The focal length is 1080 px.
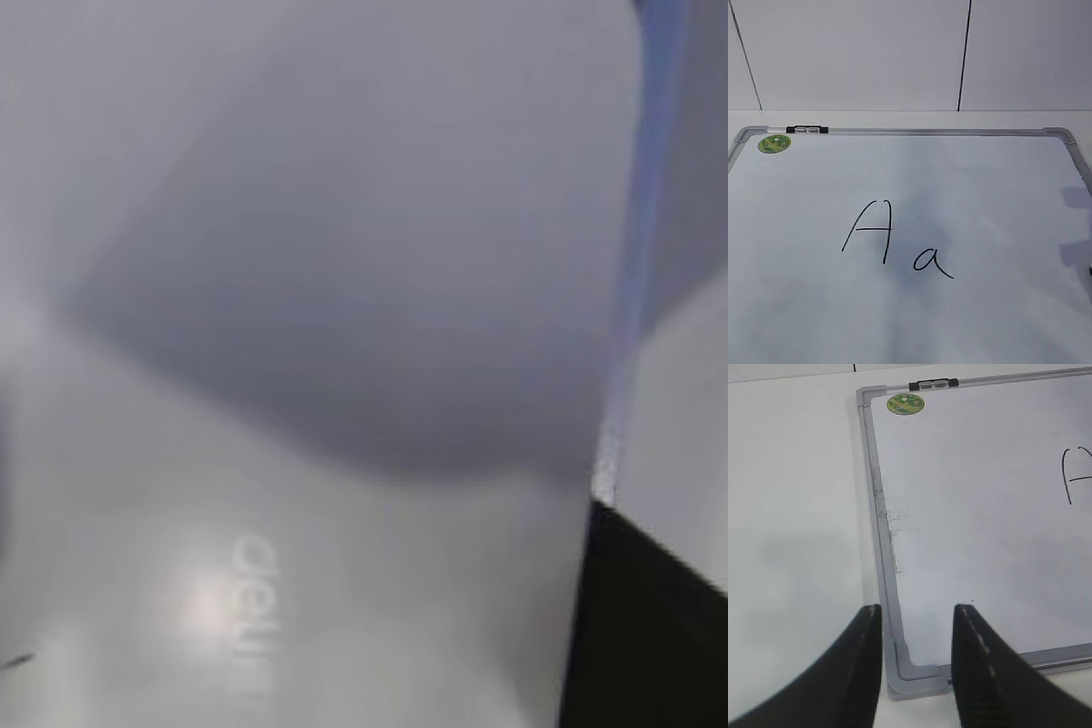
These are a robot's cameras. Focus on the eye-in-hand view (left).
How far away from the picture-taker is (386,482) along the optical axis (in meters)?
0.10

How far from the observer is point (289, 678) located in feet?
0.36

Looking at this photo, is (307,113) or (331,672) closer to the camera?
(307,113)

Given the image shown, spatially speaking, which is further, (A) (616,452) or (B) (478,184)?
(A) (616,452)

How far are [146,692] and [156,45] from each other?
6.4cm

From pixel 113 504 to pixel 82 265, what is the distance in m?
0.02

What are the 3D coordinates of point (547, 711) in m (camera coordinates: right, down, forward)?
(0.018, 0.035, 0.112)

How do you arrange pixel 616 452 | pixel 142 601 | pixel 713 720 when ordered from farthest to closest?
1. pixel 616 452
2. pixel 142 601
3. pixel 713 720

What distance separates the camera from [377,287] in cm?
9.3

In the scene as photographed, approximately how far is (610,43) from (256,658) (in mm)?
65

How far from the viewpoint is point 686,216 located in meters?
0.13

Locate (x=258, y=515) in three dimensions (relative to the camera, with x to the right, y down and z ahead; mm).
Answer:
(-10, 14, 101)

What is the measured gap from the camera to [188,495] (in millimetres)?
100

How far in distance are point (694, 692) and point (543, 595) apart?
0.067 ft

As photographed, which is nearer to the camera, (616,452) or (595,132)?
(595,132)

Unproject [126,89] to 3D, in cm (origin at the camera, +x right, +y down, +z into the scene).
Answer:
(-1.9, -2.2, 8.6)

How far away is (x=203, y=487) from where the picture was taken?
0.327ft

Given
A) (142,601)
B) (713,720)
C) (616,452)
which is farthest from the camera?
(616,452)

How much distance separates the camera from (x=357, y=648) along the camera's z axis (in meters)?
0.11

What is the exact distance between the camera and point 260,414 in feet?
0.32

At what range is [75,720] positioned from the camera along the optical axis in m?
0.11
